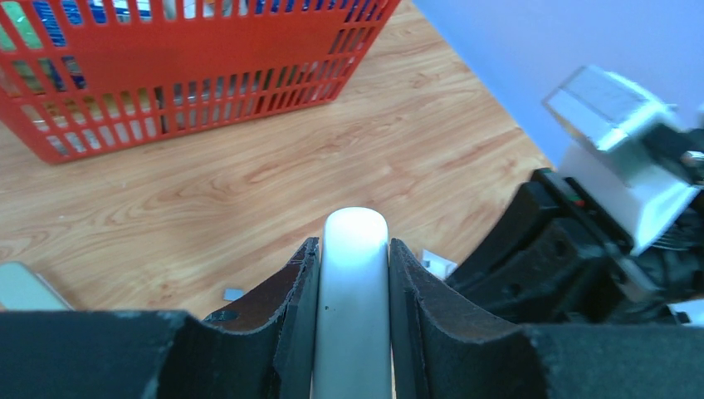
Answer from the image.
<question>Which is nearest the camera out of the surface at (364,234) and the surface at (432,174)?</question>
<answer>The surface at (364,234).</answer>
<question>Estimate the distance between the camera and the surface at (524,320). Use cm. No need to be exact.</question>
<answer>Approx. 19cm.</answer>
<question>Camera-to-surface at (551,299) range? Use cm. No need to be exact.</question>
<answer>Approx. 18cm.</answer>
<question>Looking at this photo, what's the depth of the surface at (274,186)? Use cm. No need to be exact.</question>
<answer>Approx. 47cm.</answer>
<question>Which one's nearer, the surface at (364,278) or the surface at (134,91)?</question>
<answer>The surface at (364,278).</answer>
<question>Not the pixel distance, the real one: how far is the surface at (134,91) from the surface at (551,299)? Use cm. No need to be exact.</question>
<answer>Approx. 38cm.</answer>
